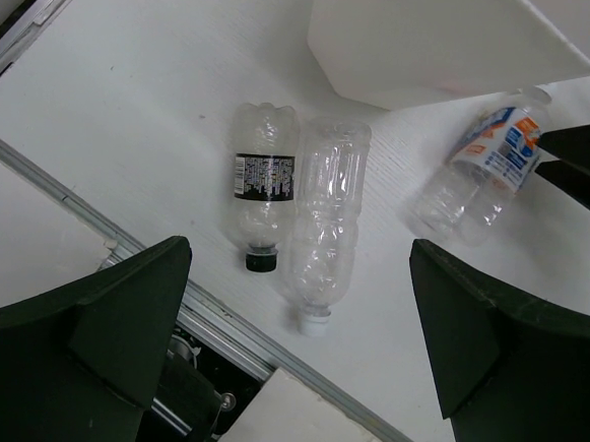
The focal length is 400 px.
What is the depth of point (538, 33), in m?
0.14
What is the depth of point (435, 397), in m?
0.46
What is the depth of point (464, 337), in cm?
9.7
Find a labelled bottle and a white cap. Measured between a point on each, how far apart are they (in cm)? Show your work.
Labelled bottle: pixel (264, 129), depth: about 35.2 cm
White cap: pixel (312, 325), depth: about 38.6 cm
Gap across the image: about 18.8 cm
Depth gap = 38.6 - 35.2 = 3.4 cm
Total distance = sqrt(gap across the image^2 + depth gap^2) = sqrt(18.8^2 + 3.4^2) = 19.1 cm
